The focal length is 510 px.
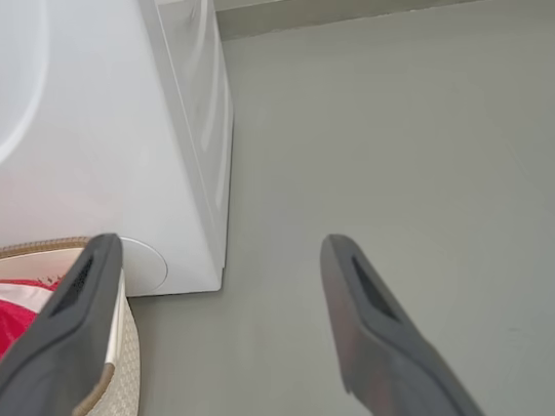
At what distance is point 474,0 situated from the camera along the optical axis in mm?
1138

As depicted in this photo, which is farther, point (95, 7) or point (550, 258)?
point (550, 258)

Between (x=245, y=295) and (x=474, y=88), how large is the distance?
1.782 feet

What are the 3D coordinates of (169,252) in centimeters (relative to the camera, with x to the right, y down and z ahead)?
(-11.8, 5.0, 55.4)

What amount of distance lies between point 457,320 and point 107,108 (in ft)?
1.35

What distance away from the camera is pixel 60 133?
0.44 m

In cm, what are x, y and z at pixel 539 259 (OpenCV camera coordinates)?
(28.9, 5.8, 60.1)

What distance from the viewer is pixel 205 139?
0.59 m

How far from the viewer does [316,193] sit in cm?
73.9

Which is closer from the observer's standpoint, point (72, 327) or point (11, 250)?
point (72, 327)

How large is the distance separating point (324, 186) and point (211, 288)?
0.24 m

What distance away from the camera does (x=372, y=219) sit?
685 millimetres

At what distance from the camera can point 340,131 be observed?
33.25 inches

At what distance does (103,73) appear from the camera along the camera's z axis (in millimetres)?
400

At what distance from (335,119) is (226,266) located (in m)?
0.36

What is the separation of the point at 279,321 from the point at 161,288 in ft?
0.47

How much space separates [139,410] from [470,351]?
1.106 ft

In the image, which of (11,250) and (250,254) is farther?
(250,254)

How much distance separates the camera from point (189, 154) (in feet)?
1.62

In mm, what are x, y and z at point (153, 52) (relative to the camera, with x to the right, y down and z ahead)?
(-98, -125, 397)

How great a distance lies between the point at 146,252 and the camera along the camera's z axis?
55.1 centimetres

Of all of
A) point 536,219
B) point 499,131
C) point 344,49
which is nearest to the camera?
point 536,219

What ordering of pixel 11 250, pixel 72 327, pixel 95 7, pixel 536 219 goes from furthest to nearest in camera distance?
pixel 536 219 > pixel 11 250 > pixel 95 7 > pixel 72 327
